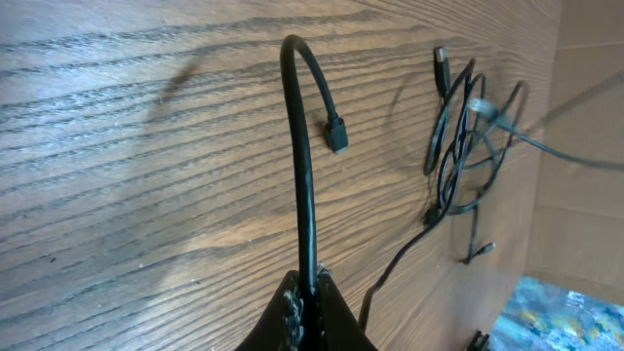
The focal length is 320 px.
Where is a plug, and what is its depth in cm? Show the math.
Pixel: (334, 127)
Endpoints: (333, 118), (339, 153)
Size in the image = sqrt((339 - 333)^2 + (153 - 118)^2) = 36 px
Actual size ≈ 2.4 cm
Distance = focal length * actual size / size in the image = 320 * 2.4 / 36 = 21.3 cm
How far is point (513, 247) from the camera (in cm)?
70.9
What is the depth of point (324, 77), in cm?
18.0
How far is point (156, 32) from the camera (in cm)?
12.3
